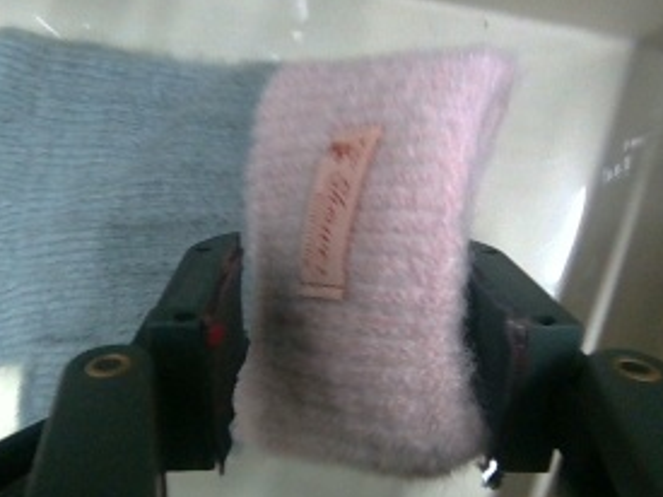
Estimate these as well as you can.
Check: the spot at (x=251, y=305) nearer than 2 inches to camera? Yes or no?
Answer:
no
Where in the image do you see a fuzzy pink cuff, and how far from the camera (in inches)?
Answer:
(x=372, y=307), 3.6 inches
What is the distance between the camera and the spot at (x=341, y=196)? [inches]
Answer:
3.7 inches
